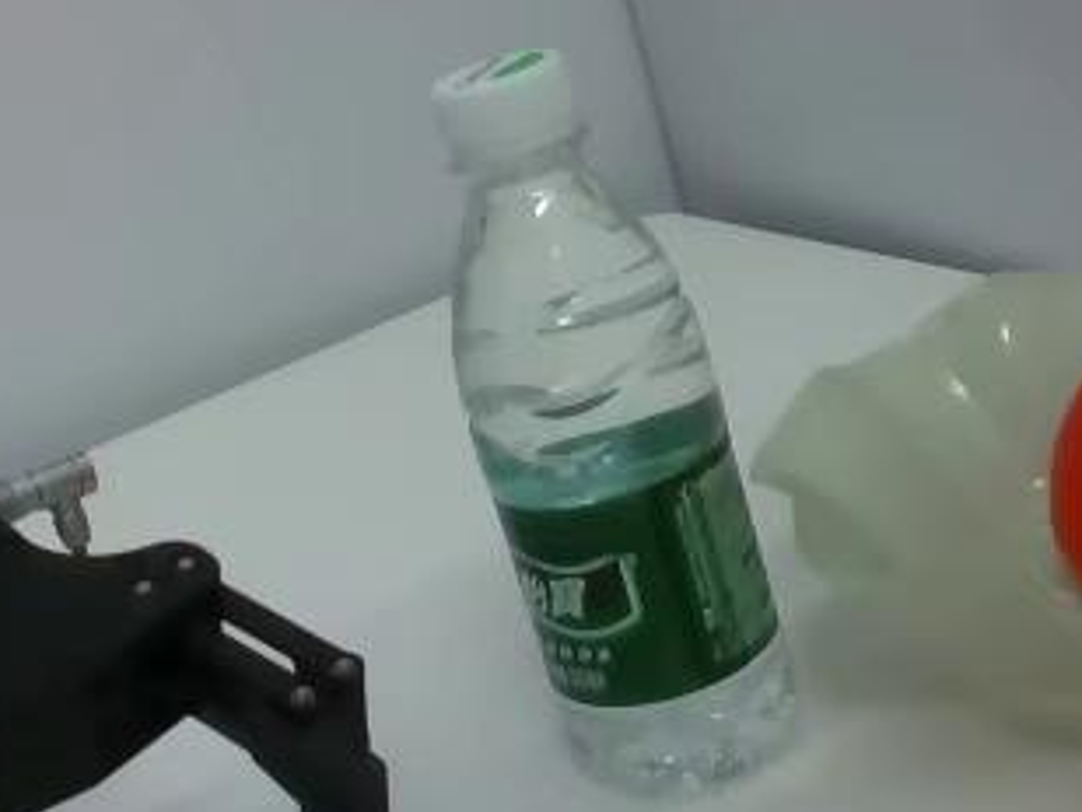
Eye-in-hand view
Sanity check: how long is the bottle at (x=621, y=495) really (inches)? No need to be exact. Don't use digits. Seven inches
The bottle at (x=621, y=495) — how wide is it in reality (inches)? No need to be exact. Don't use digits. Two inches
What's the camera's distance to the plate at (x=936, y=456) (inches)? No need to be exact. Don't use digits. Twenty-three inches
